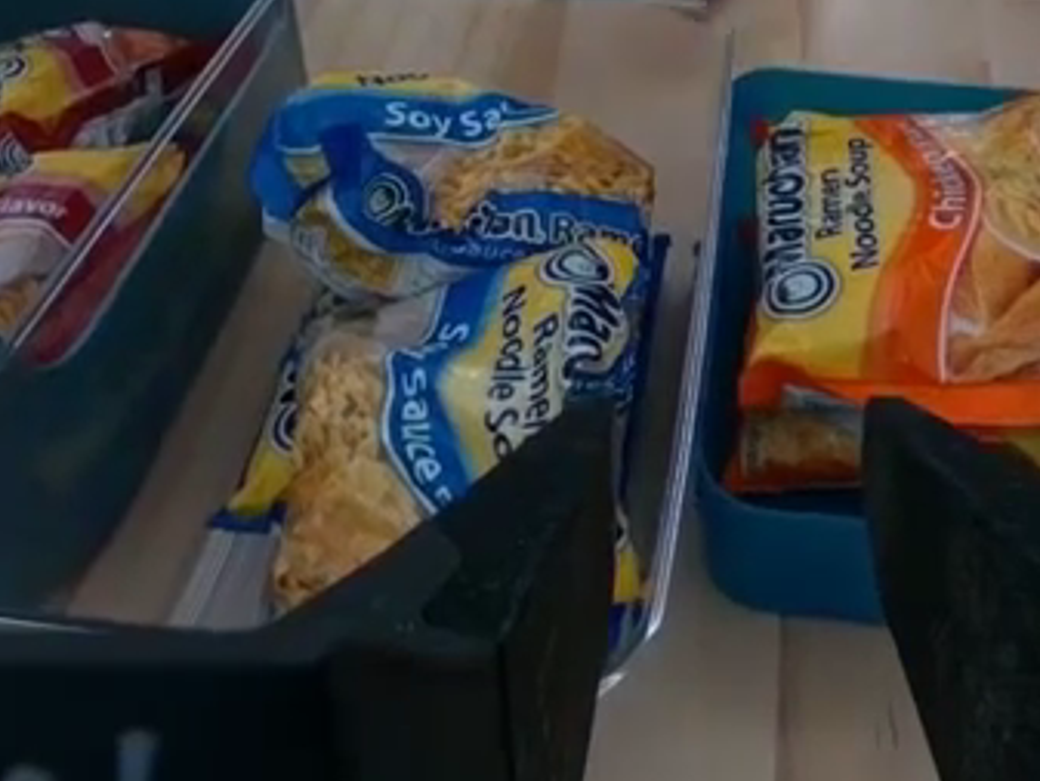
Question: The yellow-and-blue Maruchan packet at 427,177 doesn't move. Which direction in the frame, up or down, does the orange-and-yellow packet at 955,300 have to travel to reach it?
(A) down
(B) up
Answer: B

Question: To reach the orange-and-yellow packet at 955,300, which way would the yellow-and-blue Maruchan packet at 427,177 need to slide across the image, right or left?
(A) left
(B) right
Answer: B

